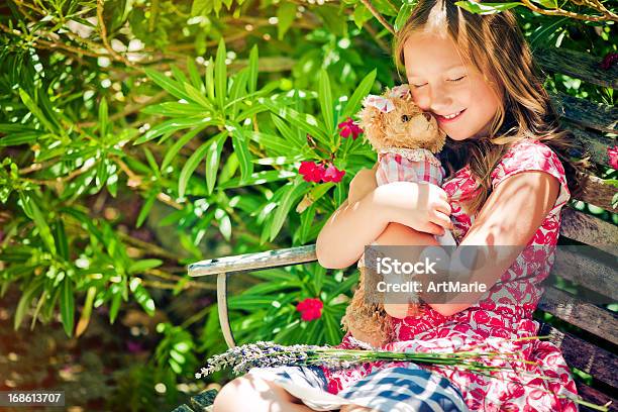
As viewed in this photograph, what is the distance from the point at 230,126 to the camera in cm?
268

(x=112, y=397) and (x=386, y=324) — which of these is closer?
(x=386, y=324)

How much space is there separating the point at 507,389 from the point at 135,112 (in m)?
2.44

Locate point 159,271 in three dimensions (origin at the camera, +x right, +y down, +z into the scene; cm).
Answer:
(-70, 30, 361)

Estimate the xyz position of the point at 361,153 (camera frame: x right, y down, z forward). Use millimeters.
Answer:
(173, -173, 2588)

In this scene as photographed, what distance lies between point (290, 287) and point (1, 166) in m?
1.17

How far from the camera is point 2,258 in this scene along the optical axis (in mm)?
3176

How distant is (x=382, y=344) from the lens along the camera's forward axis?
2105 millimetres

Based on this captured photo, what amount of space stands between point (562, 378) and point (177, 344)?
6.45 feet

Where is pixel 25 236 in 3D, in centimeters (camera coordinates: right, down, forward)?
(-116, 13, 318)

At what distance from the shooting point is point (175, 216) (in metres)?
3.20

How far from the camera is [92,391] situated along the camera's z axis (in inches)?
145

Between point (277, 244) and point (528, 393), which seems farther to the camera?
point (277, 244)

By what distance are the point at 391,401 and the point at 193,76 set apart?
5.02ft

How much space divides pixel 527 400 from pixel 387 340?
43 cm

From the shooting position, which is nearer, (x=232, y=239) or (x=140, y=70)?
(x=140, y=70)

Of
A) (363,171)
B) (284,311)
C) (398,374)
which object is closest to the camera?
(398,374)

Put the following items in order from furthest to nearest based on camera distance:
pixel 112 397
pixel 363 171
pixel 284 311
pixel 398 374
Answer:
pixel 112 397
pixel 284 311
pixel 363 171
pixel 398 374

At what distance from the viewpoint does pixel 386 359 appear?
1858mm

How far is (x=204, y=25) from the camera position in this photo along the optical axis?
10.5ft

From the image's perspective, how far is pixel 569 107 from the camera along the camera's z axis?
2.26 m

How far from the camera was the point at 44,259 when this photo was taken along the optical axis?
10.3ft

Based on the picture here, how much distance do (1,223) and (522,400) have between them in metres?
2.34
